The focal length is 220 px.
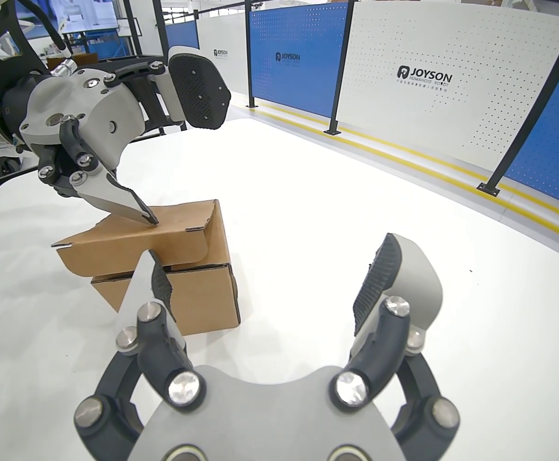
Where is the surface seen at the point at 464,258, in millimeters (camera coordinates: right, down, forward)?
(208, 34, 251)

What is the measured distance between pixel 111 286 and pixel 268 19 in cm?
312.4

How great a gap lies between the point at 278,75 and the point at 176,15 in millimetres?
2557

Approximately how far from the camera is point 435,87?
5.169 feet

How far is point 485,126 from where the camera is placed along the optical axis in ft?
4.758

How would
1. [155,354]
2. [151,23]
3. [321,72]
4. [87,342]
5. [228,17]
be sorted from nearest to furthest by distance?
[155,354]
[87,342]
[321,72]
[228,17]
[151,23]

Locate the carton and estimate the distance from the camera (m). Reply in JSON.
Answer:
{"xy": [206, 297], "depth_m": 0.163}

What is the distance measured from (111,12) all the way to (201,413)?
4568 mm

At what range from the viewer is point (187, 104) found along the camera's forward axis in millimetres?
177

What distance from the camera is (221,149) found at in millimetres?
482

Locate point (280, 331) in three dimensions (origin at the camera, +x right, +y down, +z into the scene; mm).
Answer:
(-1, 87, 191)

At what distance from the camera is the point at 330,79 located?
84.31 inches

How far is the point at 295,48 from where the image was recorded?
2237mm

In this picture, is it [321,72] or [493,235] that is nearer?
[493,235]

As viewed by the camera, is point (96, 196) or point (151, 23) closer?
point (96, 196)

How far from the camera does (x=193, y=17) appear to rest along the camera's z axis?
10.584 ft

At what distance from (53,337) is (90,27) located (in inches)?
171.73

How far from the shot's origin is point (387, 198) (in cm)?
34.1
